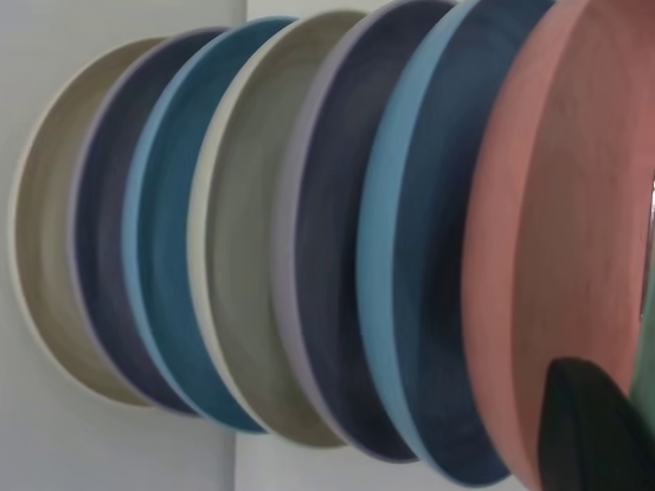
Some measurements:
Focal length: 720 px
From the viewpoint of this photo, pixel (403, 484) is 465 millimeters away.
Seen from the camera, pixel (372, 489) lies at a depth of 474 millimeters.
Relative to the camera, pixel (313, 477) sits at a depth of 505 millimeters.
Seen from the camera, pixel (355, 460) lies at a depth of 483 millimeters.
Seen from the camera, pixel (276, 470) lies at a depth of 523 millimeters.
